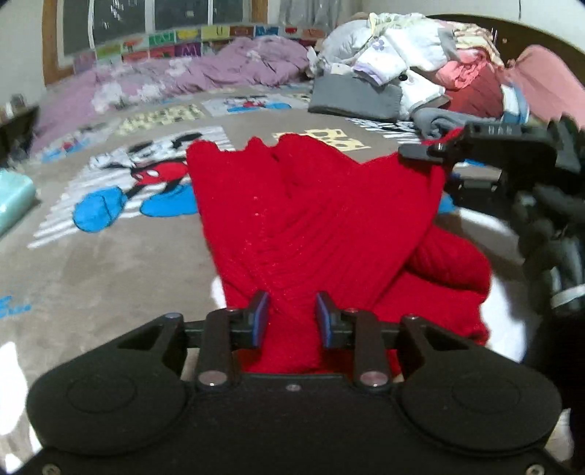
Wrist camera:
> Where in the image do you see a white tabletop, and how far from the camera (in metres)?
No white tabletop in view, so I can't say.
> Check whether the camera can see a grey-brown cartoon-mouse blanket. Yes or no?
yes
